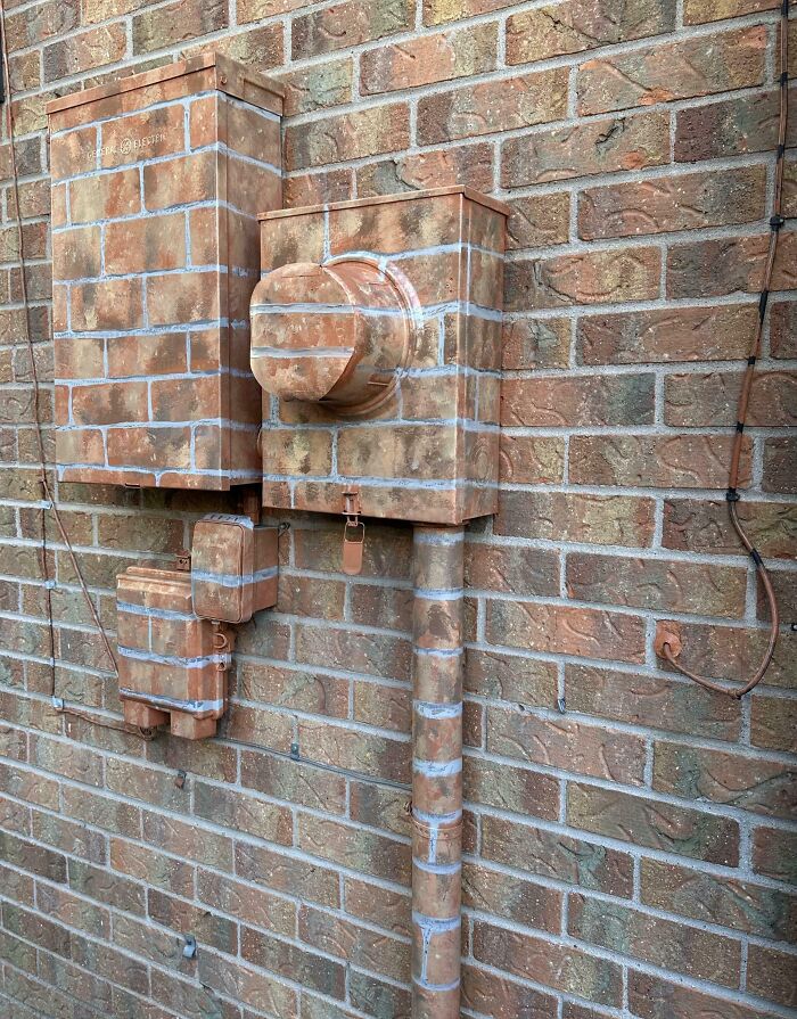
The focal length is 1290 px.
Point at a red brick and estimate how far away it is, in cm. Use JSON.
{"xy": [673, 72], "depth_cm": 140.8}
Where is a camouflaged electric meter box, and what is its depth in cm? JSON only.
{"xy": [161, 272], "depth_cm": 162.1}
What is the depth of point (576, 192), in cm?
147.1
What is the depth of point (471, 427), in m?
1.47
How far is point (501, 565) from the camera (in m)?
1.55
